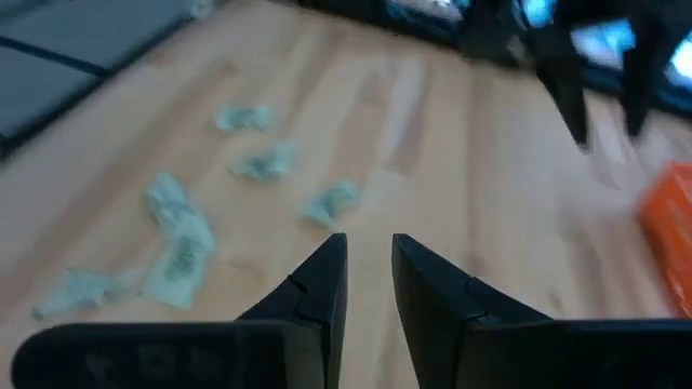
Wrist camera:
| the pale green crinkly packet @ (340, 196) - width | 2.4 cm |
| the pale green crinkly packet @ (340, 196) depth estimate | 30.2 cm |
